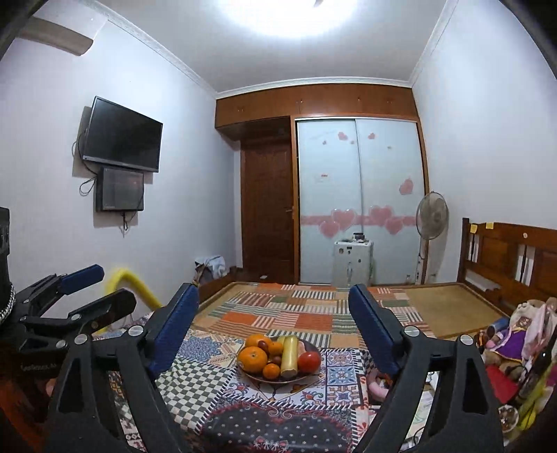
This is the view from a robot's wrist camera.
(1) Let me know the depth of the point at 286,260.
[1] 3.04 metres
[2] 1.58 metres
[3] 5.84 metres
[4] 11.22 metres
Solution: 1
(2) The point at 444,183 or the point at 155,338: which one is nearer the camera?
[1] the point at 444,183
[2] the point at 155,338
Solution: 2
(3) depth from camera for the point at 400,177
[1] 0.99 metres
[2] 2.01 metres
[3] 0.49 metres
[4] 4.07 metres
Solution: 2
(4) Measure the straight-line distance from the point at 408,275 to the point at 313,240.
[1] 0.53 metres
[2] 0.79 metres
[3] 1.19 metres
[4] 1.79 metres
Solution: 3
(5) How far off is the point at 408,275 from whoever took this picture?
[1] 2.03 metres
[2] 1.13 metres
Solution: 1
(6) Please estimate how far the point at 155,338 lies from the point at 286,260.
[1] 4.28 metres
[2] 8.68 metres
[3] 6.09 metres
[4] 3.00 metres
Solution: 4
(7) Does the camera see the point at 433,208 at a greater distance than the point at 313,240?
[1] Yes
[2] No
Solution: 2
